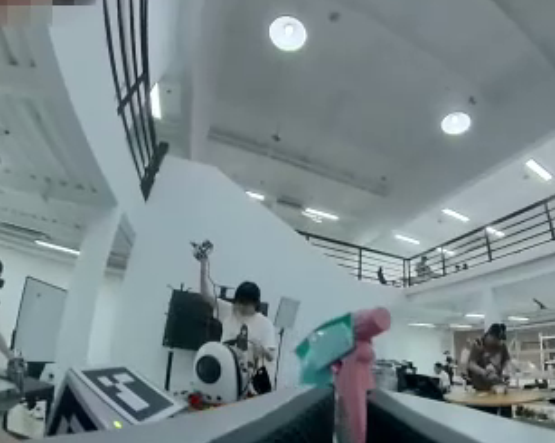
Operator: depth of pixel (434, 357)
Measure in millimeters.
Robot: Looking through the camera, pixel (434, 357) is about 4408 millimeters away.
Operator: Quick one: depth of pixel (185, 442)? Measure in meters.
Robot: The camera is separated from pixel (185, 442) by 0.06 meters.
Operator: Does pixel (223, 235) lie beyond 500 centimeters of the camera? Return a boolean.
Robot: false
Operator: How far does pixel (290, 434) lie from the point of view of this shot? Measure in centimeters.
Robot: Pixel (290, 434) has a depth from the camera of 7 centimeters.
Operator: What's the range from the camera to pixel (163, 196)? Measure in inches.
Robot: From the viewpoint of this photo, pixel (163, 196) is 142 inches away.
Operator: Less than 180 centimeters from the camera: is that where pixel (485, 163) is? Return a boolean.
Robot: false
